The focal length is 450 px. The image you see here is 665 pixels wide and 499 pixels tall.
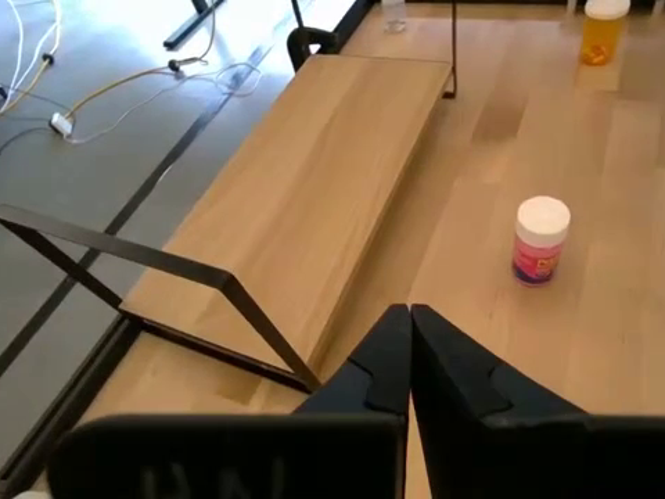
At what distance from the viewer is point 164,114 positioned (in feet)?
6.975

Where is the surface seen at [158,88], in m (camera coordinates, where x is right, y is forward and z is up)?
(-0.858, 2.288, 0.799)

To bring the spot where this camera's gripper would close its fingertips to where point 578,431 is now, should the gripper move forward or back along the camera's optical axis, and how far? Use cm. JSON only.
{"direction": "back", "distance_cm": 7.4}

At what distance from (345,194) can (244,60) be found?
2.045m

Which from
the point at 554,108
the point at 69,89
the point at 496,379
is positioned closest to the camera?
the point at 496,379

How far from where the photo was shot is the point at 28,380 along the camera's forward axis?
1.460 meters

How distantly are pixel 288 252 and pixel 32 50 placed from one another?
10.847 feet

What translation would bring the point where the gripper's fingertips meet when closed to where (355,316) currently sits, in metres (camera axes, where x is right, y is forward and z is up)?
(0.003, 0.303, -0.042)

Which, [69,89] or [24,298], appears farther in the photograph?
[69,89]

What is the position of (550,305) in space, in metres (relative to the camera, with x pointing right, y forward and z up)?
(0.185, 0.365, -0.048)

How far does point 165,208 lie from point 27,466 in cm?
141.2

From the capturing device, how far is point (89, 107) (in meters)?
2.346

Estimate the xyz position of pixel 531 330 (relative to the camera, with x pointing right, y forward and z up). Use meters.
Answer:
(0.164, 0.357, -0.067)

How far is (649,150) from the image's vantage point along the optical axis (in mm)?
437

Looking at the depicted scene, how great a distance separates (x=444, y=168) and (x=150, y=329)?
0.354 metres

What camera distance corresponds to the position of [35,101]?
2.526 meters

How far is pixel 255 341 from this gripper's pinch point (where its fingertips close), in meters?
0.277

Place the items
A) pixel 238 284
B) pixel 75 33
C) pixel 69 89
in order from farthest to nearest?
pixel 75 33 > pixel 69 89 > pixel 238 284

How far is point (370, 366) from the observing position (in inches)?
2.87

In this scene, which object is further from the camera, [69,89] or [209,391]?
[69,89]

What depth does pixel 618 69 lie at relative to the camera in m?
0.525

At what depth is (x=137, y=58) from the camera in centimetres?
253.5

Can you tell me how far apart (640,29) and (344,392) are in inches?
28.08

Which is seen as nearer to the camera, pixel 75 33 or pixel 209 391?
pixel 209 391

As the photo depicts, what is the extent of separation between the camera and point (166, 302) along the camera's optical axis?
41.5cm

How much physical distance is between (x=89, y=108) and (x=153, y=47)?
1.725ft

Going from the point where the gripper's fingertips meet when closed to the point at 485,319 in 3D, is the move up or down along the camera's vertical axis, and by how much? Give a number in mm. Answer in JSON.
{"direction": "down", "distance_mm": 40}
